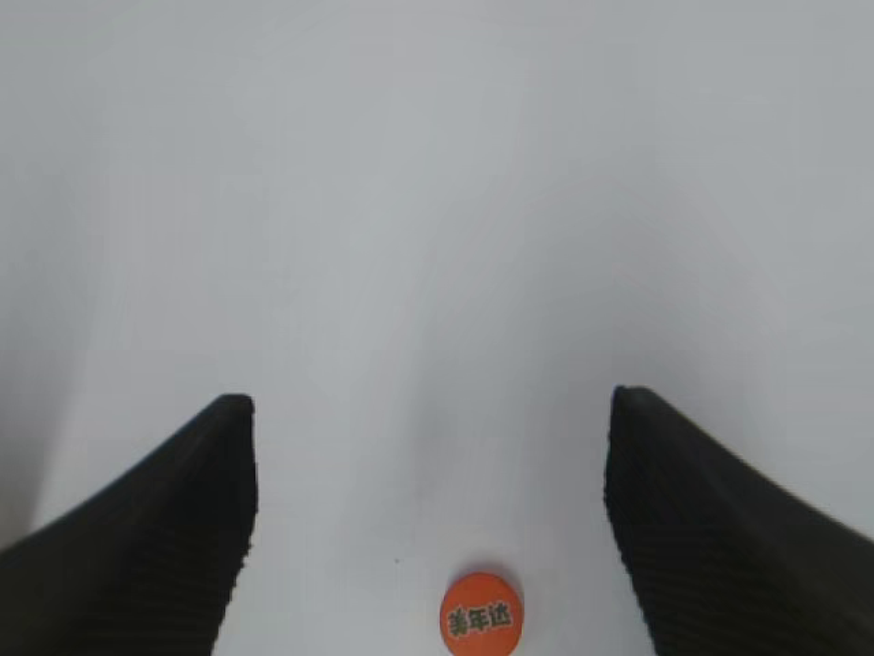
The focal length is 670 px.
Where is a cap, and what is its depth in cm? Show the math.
Pixel: (481, 618)
Endpoints: (440, 612), (523, 612)
Size in pixels = 523 - 440 = 83 px
True size ≈ 2.8 cm
Depth = focal length · true size / size in pixels = 670 · 2.8 / 83 = 22.6 cm
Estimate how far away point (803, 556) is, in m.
0.070
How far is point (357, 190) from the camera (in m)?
0.300
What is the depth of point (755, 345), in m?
0.258
